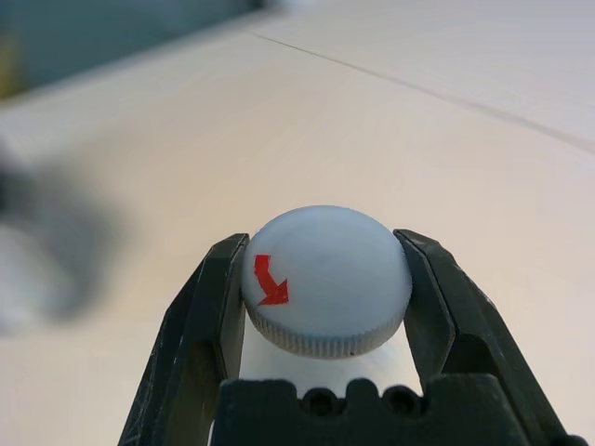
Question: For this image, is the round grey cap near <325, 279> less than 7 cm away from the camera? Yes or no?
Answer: no

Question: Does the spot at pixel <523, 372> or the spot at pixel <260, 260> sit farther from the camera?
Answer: the spot at pixel <260, 260>

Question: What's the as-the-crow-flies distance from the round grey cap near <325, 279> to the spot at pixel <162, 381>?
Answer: 4.9 cm

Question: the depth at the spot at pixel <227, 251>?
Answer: 10.6 cm

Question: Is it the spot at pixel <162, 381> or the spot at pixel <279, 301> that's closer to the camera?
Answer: the spot at pixel <162, 381>

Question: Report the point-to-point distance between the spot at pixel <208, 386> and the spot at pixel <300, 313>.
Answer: 2.9 cm

